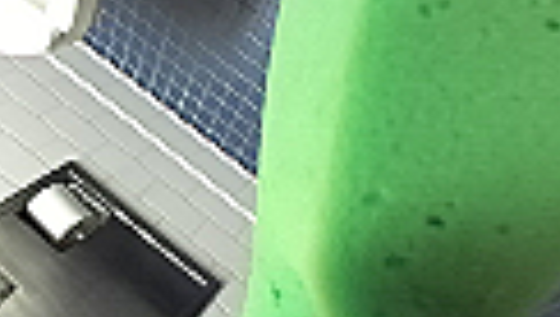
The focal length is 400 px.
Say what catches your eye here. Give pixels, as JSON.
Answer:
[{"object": "green sponge", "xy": [461, 130]}]

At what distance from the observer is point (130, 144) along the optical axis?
105.7cm

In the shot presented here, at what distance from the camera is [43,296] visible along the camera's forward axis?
79.0 cm

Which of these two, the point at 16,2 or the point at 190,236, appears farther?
the point at 190,236

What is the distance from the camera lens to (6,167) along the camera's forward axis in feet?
3.012

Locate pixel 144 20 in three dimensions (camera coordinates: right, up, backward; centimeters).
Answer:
(-35.2, 35.9, -104.2)

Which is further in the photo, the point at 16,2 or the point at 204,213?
the point at 204,213

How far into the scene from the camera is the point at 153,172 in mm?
1031

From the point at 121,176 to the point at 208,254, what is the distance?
28.9cm

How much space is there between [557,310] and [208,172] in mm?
848

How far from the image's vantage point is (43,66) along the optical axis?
1105 mm

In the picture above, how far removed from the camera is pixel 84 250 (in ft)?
2.837

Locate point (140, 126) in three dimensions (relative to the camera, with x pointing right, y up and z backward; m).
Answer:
(-0.376, 0.087, -1.094)

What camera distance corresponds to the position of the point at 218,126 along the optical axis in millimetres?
1097

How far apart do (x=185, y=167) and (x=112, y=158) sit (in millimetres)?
179

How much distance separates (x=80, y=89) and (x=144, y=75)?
0.171 metres

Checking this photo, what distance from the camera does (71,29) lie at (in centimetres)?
57.8
